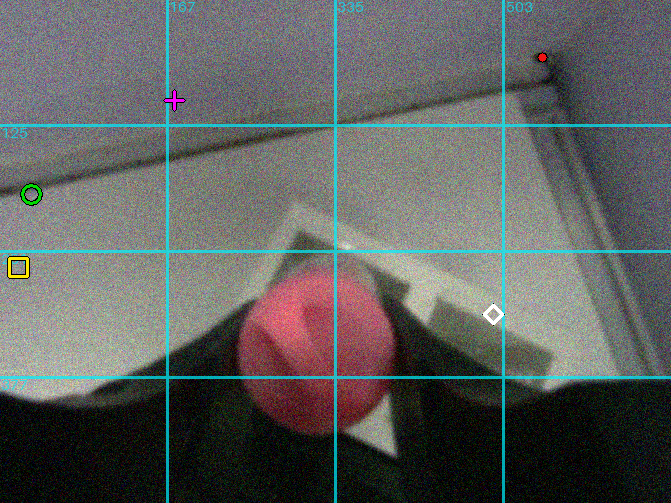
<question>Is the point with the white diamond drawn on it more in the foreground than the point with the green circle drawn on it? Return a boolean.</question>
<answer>True</answer>
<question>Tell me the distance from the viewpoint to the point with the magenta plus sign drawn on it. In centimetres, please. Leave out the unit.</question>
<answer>37</answer>
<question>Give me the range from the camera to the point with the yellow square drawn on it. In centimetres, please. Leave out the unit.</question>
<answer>36</answer>
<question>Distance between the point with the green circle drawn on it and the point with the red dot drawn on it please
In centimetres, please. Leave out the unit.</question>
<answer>53</answer>
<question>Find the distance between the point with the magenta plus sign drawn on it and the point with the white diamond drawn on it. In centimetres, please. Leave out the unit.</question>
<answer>32</answer>
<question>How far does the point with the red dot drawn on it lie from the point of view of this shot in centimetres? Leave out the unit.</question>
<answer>44</answer>
